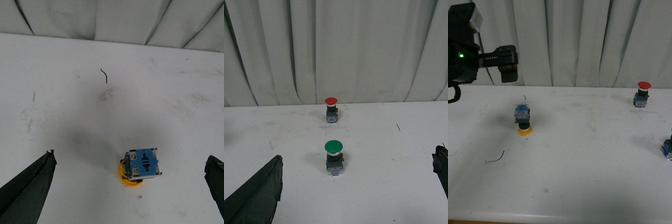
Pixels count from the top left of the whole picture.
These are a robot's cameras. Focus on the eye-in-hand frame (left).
distance from camera to the yellow button seen at x=142, y=166? No need to be exact. Tell me briefly.

Estimated at 20 centimeters.

Checking: how far is point x=15, y=58 from my camera right now? No need to be exact. Tell me briefly.

Close to 34 centimeters.

I'm wondering how far the yellow button seen at x=142, y=166 is from point x=15, y=58. No need to be exact. Tell me briefly.

About 29 centimeters apart.

When you look at this picture and think about how far things are from the camera, which would you say is nearer, point x=200, y=45 or point x=62, y=84? Answer in a sentence.

The nearer one is point x=62, y=84.

i need the depth for point x=75, y=215
No need to be exact. Answer in a sentence.

It's roughly 23 centimeters from the lens.

